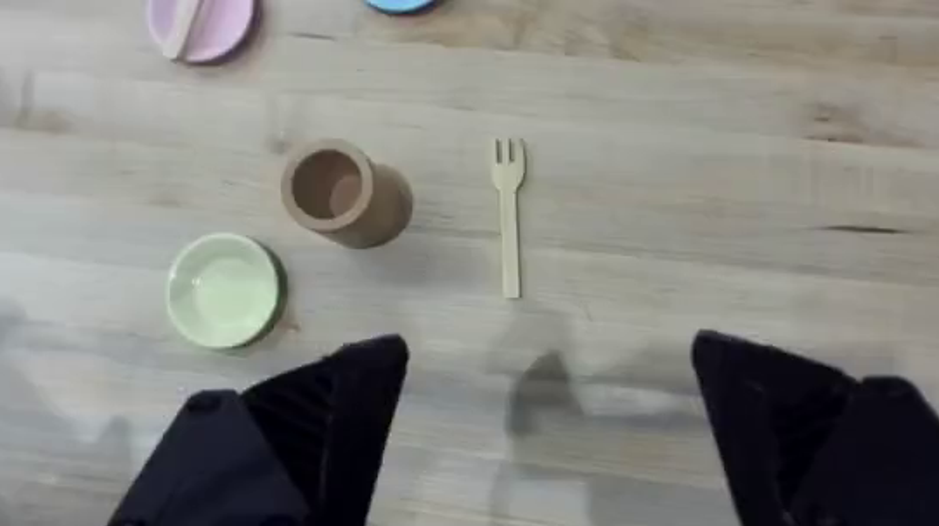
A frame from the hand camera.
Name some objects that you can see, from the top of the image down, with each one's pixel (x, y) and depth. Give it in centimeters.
wooden fork: [508, 158], 43.5 cm
brown wooden cup: [333, 189], 42.6 cm
light green bowl: [222, 291], 43.7 cm

